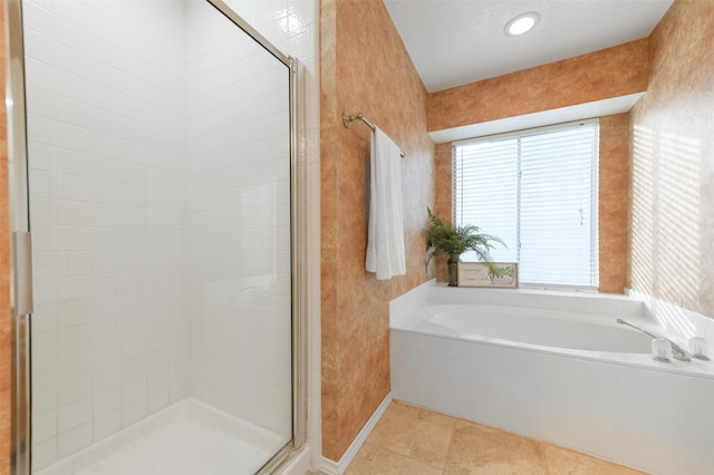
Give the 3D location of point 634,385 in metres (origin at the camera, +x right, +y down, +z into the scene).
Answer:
(1.28, 0.68, 1.34)

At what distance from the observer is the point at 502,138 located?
2.82m

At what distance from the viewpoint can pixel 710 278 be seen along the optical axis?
1.37 metres

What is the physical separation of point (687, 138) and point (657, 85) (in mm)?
600

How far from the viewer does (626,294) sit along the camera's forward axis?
7.66 ft

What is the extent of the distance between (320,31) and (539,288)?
2.67 m

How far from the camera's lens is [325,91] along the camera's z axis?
1322mm

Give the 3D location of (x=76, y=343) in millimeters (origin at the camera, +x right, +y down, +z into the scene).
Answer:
(-1244, 472, 1292)

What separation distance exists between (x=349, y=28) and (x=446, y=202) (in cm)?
198

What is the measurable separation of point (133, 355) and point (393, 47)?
2.37m

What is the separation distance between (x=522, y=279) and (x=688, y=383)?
1510 millimetres

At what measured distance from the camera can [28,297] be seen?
2.27 ft

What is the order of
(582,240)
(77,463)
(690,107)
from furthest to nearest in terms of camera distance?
(582,240) → (690,107) → (77,463)

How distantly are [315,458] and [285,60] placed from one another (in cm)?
181

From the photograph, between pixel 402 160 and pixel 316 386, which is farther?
pixel 402 160

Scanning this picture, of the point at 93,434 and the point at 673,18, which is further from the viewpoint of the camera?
the point at 673,18

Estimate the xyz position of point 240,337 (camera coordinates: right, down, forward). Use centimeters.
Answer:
(-61, 52, 151)

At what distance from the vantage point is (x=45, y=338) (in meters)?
1.17

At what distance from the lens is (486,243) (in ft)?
9.07

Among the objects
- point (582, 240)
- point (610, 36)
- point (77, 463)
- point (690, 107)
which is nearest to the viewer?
point (77, 463)

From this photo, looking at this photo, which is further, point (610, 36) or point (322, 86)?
point (610, 36)

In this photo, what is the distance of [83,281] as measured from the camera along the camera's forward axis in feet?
4.35

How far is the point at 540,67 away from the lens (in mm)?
2338
